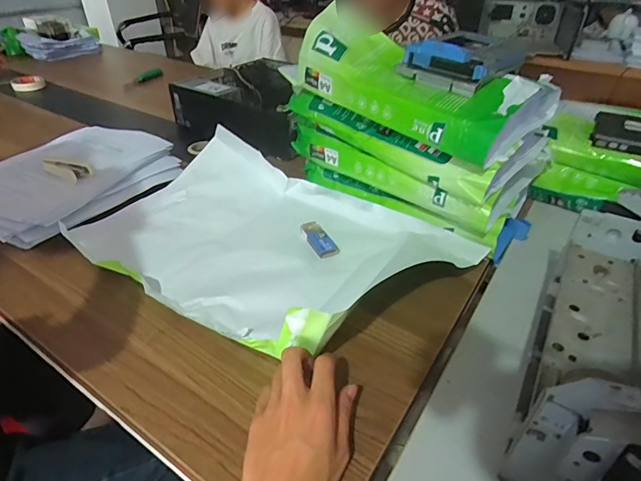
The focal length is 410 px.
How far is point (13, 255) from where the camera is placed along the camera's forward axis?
0.62 m

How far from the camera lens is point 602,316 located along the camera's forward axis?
40.8cm

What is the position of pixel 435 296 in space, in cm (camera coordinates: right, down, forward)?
(15.1, 7.4, 54.1)

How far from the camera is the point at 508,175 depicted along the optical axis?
0.61m

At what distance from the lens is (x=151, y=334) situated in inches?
19.36

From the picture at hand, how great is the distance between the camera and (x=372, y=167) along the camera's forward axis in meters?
0.64

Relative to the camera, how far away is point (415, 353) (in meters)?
0.47

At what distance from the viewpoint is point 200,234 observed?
0.67m

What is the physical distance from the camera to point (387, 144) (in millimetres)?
592

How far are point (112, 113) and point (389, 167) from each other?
1171mm

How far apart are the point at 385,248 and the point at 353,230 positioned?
0.07 metres

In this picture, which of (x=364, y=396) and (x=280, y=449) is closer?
(x=280, y=449)

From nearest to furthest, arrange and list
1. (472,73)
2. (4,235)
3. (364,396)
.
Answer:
(364,396)
(472,73)
(4,235)

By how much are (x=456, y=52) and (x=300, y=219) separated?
0.33 metres

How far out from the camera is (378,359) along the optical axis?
46.9 centimetres

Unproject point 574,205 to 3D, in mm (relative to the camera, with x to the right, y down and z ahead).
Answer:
(442, -62, 720)

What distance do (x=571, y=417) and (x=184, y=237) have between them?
55.7 cm

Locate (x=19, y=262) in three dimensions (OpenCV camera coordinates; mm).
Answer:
(-440, 33, 604)

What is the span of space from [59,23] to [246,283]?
174.2cm

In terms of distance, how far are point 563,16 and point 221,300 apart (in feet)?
6.47

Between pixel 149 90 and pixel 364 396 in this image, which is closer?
pixel 364 396

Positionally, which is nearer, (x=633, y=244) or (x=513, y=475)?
(x=513, y=475)

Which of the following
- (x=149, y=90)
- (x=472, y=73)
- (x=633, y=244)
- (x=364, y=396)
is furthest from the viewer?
(x=149, y=90)
